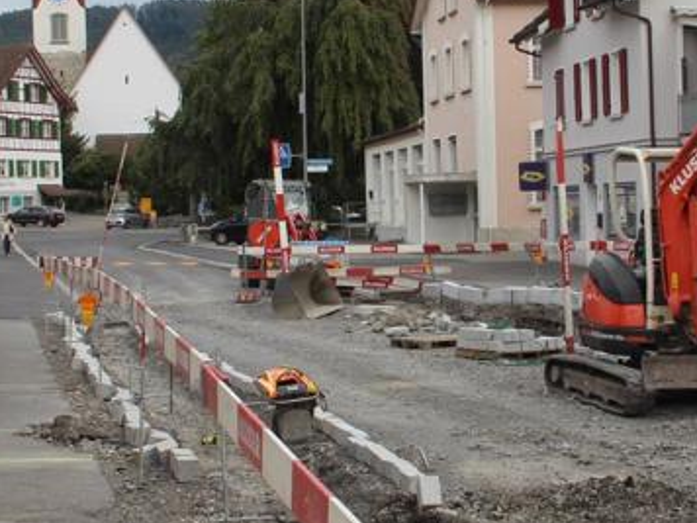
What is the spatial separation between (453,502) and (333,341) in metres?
12.7

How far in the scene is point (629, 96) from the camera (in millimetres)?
44165

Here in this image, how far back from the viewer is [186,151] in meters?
78.1

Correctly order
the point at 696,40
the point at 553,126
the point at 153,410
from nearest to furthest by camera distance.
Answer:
1. the point at 153,410
2. the point at 696,40
3. the point at 553,126

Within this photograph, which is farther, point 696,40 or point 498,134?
point 498,134

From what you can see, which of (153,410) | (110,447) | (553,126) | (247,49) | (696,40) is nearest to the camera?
(110,447)

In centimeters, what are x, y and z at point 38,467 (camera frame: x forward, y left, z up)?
(1268, 225, -149)

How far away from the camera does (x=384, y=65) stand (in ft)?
227

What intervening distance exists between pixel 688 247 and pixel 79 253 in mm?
44626

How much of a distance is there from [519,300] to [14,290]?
12.2 m

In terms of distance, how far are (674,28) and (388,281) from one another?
15320 mm

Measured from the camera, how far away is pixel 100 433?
14.2 m

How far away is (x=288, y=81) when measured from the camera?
7092cm

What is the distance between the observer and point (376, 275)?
3081 cm

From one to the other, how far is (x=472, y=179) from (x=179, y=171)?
23794 millimetres

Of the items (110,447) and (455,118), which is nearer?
(110,447)

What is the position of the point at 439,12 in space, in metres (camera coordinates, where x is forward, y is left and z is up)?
(62.31, -3.23, 8.80)

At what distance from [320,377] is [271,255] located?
12838mm

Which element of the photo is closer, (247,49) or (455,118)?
(455,118)

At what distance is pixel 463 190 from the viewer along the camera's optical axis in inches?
2390

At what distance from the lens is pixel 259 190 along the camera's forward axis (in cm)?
4601

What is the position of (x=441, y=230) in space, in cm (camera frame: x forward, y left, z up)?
(6111, -325, 109)

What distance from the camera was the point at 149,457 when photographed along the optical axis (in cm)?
1218
